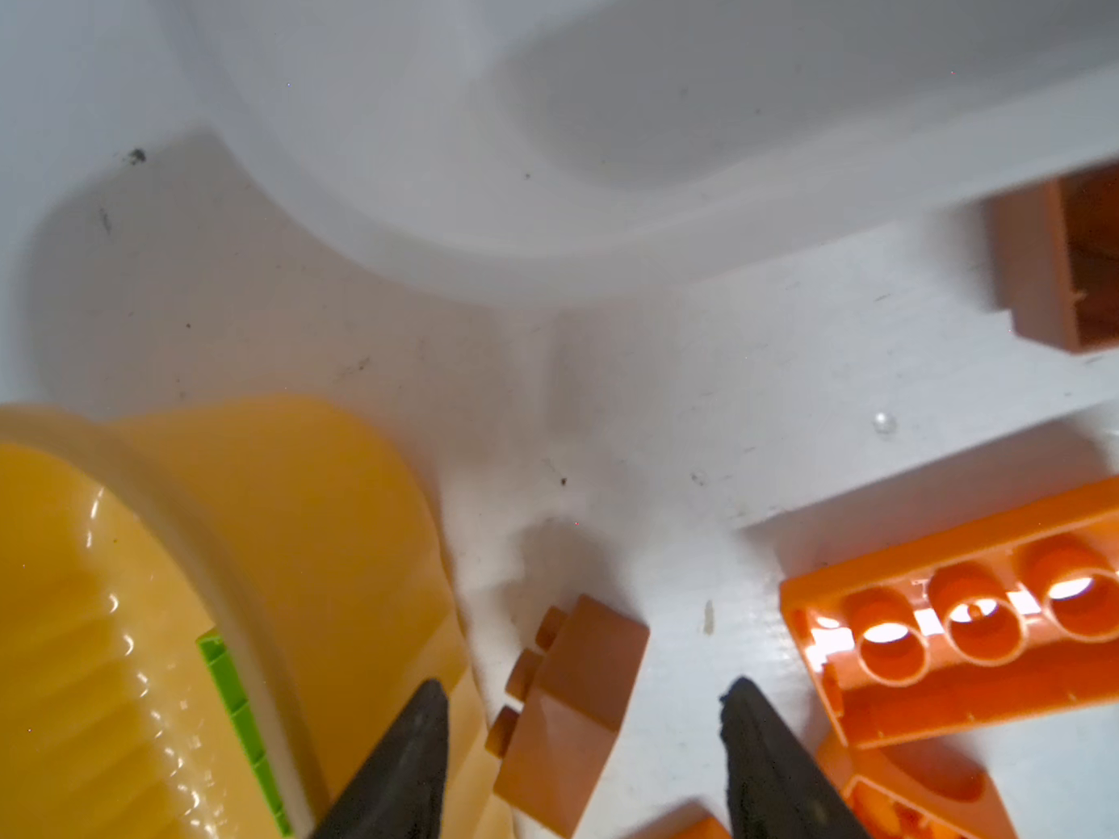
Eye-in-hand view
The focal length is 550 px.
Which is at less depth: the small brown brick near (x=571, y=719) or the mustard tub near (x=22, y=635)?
the small brown brick
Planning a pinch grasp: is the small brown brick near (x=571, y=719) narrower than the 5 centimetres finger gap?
yes
